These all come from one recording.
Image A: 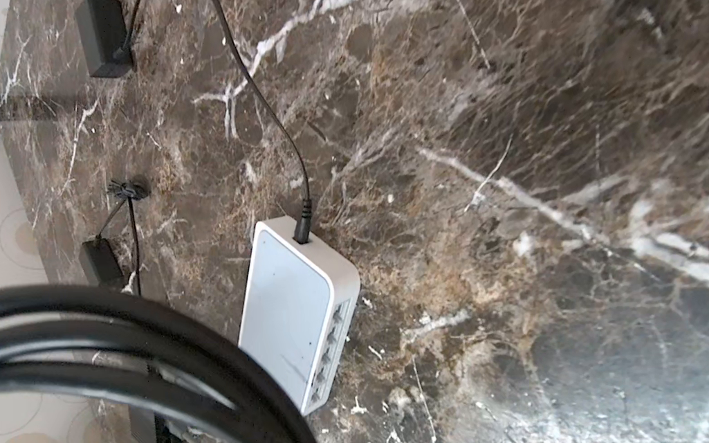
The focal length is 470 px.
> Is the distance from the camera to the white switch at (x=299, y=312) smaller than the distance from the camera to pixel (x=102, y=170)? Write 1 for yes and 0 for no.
1
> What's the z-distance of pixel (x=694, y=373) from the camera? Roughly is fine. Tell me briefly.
Depth: 16 centimeters.
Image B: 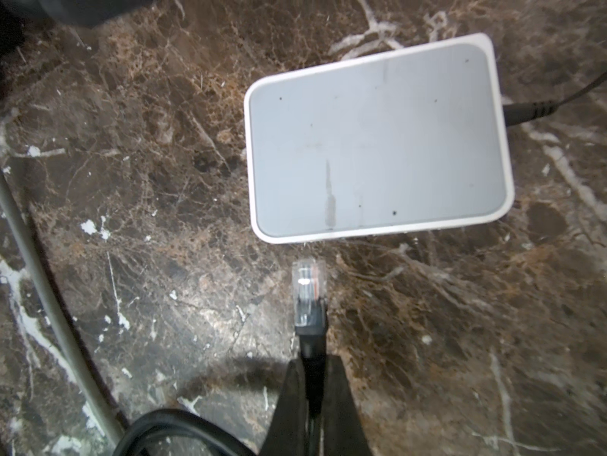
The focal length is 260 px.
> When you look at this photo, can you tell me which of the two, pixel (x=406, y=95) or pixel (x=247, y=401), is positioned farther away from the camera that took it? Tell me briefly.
Farther: pixel (x=247, y=401)
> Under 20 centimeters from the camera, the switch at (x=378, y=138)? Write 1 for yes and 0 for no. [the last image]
1
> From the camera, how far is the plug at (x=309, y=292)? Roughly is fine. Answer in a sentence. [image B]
I'd estimate 9 centimeters.
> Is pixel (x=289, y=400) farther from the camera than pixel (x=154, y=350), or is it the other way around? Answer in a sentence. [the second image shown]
Pixel (x=154, y=350) is the more distant one.
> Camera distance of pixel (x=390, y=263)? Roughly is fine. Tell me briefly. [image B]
Roughly 12 centimeters.
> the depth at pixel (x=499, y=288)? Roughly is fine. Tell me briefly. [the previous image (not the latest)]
Approximately 20 centimeters.
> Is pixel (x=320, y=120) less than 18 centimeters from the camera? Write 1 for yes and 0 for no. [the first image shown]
0
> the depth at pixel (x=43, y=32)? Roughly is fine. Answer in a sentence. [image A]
I'd estimate 52 centimeters.
